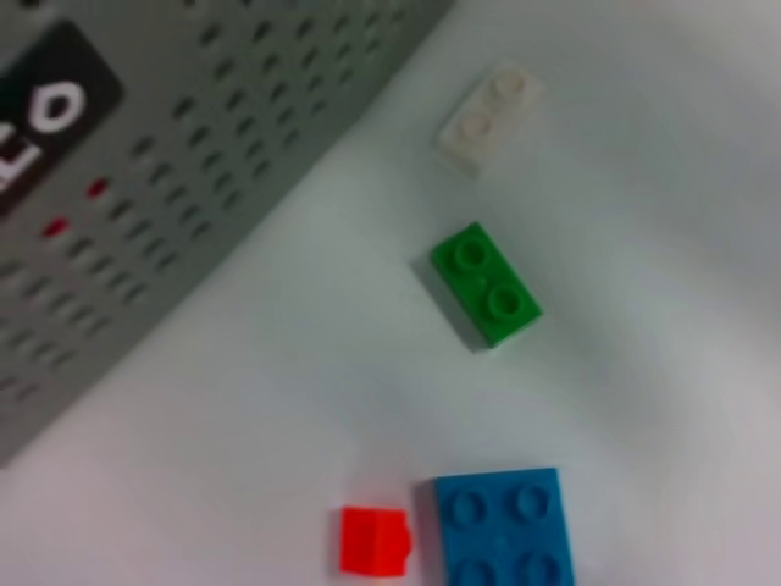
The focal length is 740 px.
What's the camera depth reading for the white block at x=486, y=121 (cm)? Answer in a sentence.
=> Measured from the camera, the white block at x=486, y=121 is 20.7 cm away.
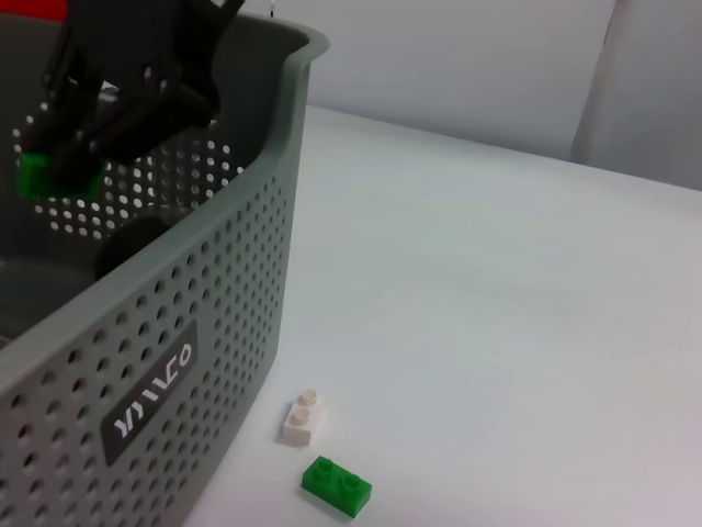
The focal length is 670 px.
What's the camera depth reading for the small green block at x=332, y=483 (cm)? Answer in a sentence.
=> Measured from the camera, the small green block at x=332, y=483 is 32.5 cm away.
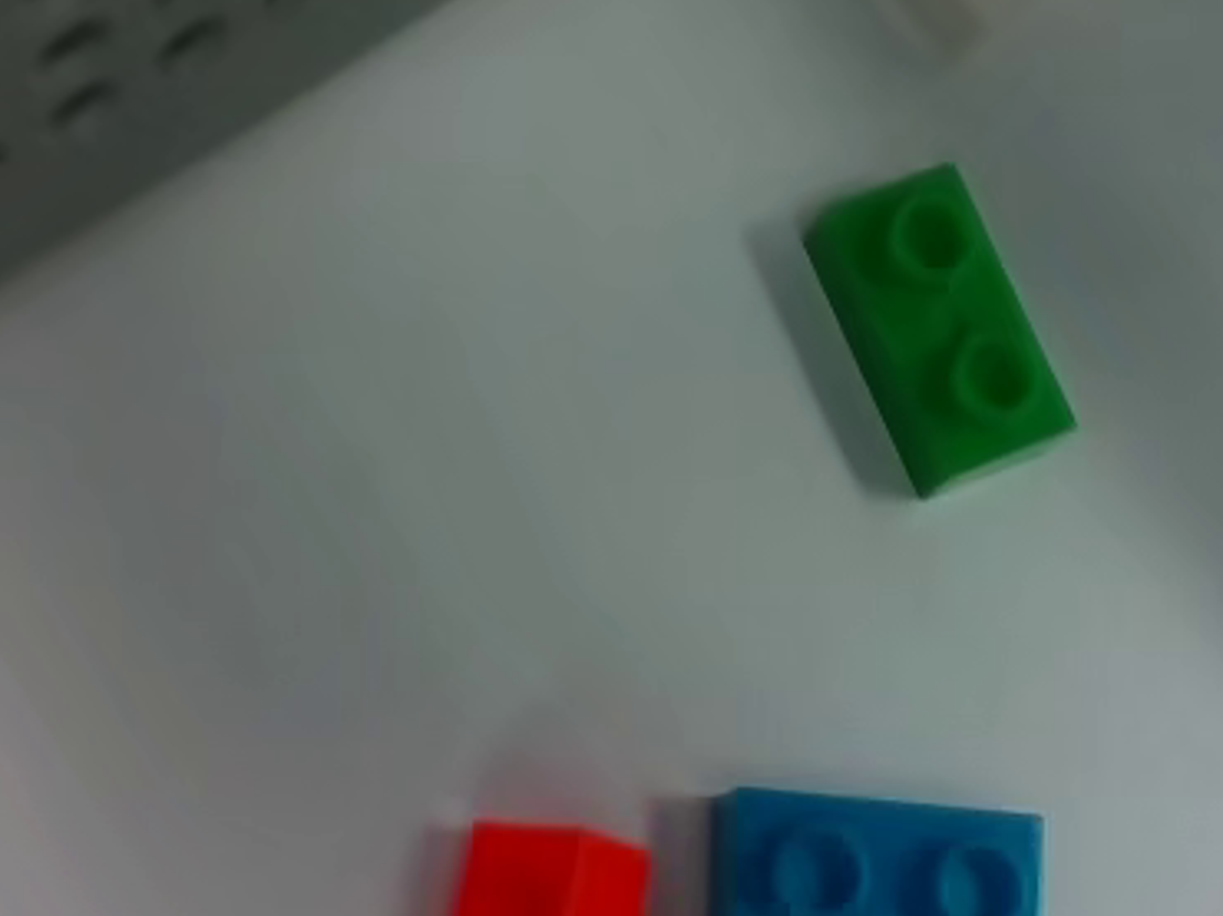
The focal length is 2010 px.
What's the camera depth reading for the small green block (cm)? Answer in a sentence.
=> Measured from the camera, the small green block is 20.4 cm away.
